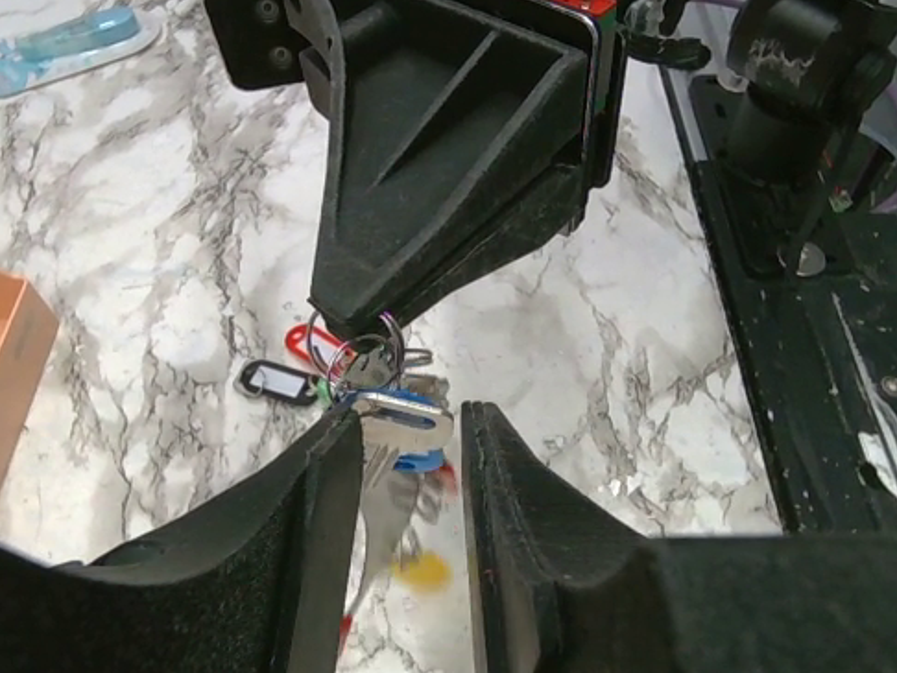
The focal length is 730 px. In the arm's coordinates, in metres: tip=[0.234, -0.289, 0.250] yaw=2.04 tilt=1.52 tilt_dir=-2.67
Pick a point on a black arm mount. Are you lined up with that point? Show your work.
Black arm mount: at (466, 41)
Where the gripper would land if lowered straight down: (414, 438)
Gap right in the picture ≈ 0.013 m
Gap up in the picture ≈ 0.088 m
Picture right, in the arm's axes = (cos(yaw), sin(yaw)) = (cos(2.04), sin(2.04)) = (-0.452, 0.892)
Picture up, in the arm's axes = (-sin(yaw), cos(yaw)) = (-0.892, -0.452)
Move = gap right * picture right + gap up * picture up = 0.013 * (-0.452, 0.892) + 0.088 * (-0.892, -0.452) = (-0.084, -0.028) m
New position = tip + move = (0.234, -0.289) + (-0.084, -0.028) = (0.150, -0.317) m
Distance to move = sqrt((-0.084)^2 + (-0.028)^2) = 0.089 m
Lined up (within 0.02 m)? 0.089 >= 0.02, so no
